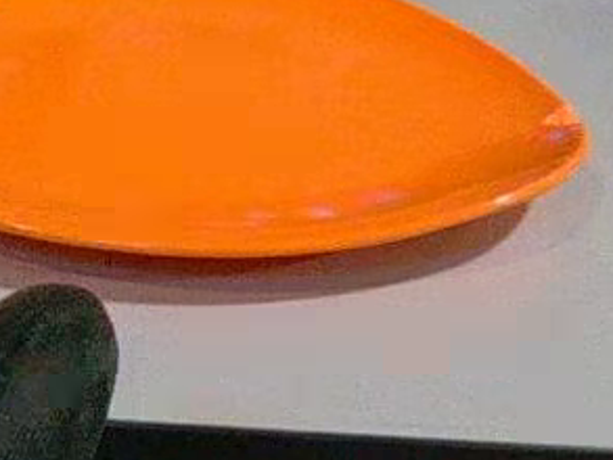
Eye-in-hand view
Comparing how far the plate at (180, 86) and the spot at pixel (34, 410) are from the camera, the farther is the plate at (180, 86).
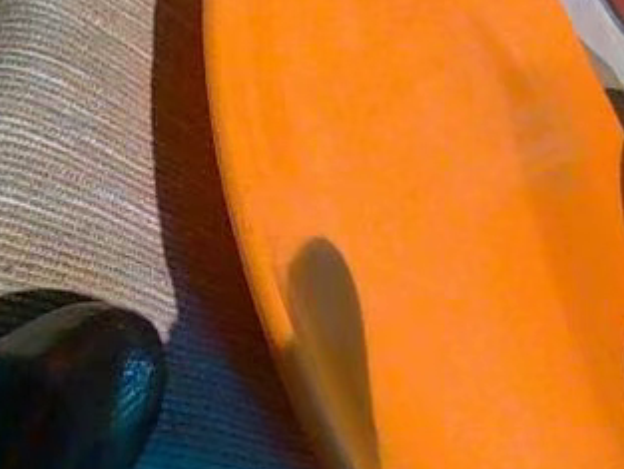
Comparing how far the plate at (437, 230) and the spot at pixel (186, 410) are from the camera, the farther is the plate at (437, 230).
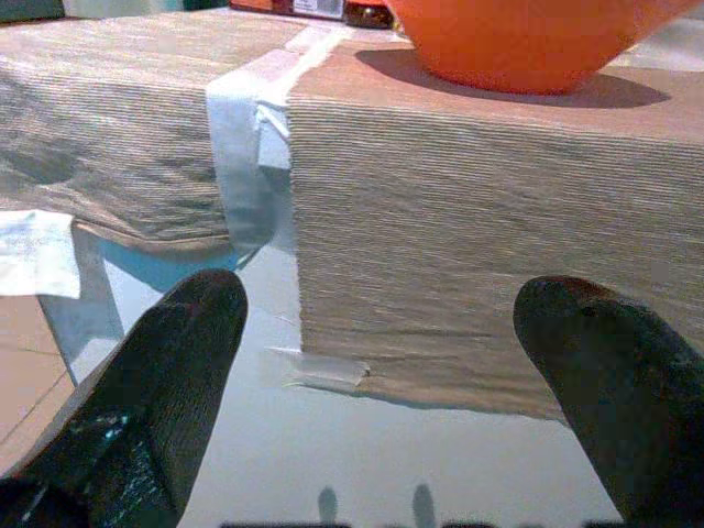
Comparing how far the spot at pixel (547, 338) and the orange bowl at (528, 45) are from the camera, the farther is the orange bowl at (528, 45).
